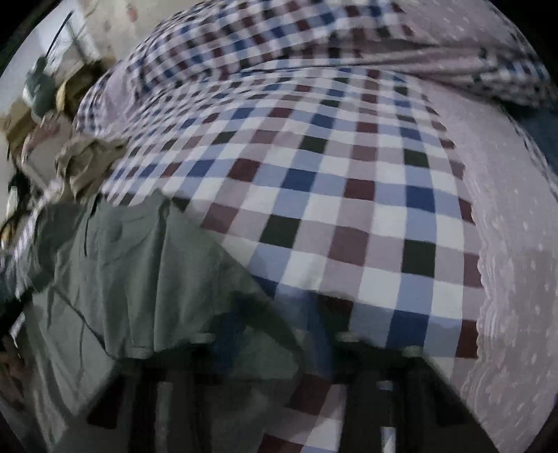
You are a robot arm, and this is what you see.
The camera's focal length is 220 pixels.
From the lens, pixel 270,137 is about 208 millimetres away.
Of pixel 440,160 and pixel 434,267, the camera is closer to pixel 434,267.
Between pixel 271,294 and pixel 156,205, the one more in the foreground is pixel 271,294.
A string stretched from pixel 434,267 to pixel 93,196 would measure 447 millimetres.
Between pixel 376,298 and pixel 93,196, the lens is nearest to pixel 376,298.
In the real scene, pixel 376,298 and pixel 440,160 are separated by 163 millimetres, point to point.
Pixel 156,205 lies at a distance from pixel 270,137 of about 134 millimetres.
